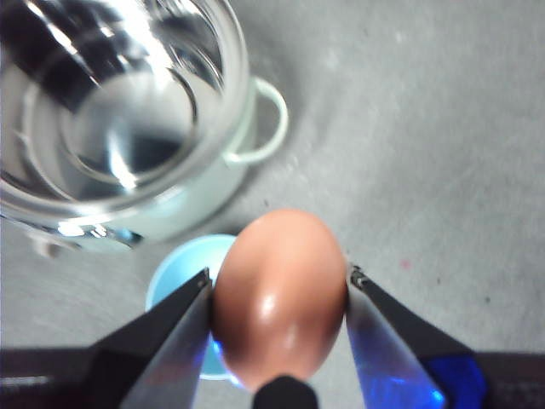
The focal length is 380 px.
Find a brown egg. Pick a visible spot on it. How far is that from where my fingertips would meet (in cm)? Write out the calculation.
Where the fingertips would meet: pixel (278, 277), depth ≈ 13.4 cm
Brown egg: pixel (281, 289), depth ≈ 10.7 cm
Forward = object depth - fingertip depth = 10.7 - 13.4 = -2.7 cm
Right of the fingertips ≈ 0.1 cm
Down from the fingertips ≈ -0.2 cm
Distance = √(forward² + right² + down²) = √((-2.7)² + 0.1² + (-0.2)²) = 2.7 cm
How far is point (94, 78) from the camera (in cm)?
35.9
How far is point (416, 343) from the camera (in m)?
0.08
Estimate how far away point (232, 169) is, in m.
0.30
